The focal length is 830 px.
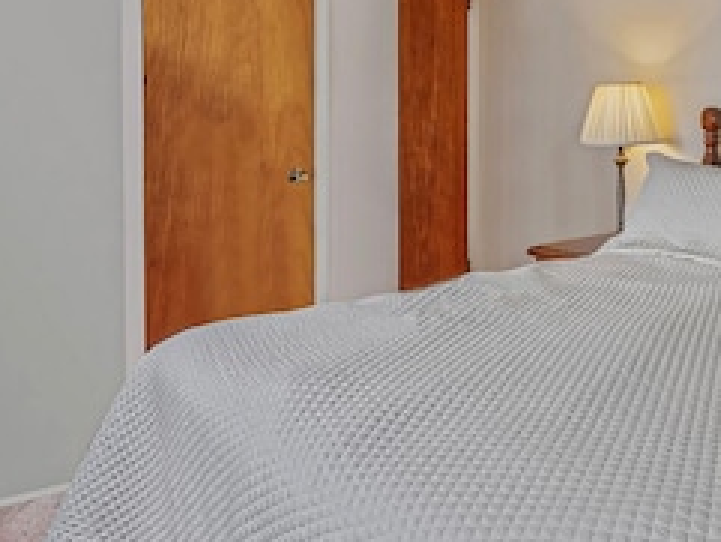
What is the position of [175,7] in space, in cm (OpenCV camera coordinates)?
(-64, -96, 317)

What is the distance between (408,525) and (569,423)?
1.00 ft

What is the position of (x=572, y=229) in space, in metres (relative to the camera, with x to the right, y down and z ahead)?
(1.06, -0.20, 4.07)

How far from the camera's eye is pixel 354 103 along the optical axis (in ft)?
11.7

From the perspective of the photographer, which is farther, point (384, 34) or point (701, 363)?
point (384, 34)

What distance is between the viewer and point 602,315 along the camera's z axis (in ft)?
6.37

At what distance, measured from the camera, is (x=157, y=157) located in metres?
3.24

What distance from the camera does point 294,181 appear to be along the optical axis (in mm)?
3535

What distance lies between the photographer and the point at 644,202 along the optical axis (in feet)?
9.15

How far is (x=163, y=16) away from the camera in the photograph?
10.4 ft

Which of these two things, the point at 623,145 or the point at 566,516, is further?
the point at 623,145

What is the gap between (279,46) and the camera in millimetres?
3390

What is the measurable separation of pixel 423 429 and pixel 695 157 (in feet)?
8.00

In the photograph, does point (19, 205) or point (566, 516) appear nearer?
point (566, 516)

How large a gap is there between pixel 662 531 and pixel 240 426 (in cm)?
82

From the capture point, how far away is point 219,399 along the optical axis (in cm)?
170

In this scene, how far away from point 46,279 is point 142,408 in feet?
4.16

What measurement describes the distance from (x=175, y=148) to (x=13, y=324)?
0.74 meters

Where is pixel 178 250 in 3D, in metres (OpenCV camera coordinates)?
(-0.61, -0.10, 3.34)

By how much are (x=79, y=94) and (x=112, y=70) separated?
0.13 metres

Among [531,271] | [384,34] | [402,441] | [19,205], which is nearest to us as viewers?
[402,441]

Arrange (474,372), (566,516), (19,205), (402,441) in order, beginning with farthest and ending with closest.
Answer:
1. (19,205)
2. (474,372)
3. (402,441)
4. (566,516)

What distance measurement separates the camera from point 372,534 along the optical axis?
117cm
